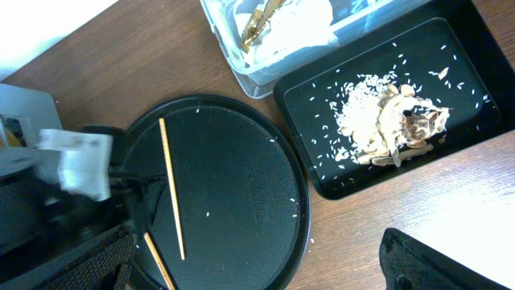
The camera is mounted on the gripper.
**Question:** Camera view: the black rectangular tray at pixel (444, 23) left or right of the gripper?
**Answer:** right

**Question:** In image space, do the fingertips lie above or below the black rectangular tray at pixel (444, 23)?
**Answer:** below

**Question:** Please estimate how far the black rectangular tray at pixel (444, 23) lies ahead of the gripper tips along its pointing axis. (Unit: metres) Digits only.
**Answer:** 0.330

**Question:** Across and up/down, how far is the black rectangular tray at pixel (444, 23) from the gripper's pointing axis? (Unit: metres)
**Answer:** right 0.263, up 0.074

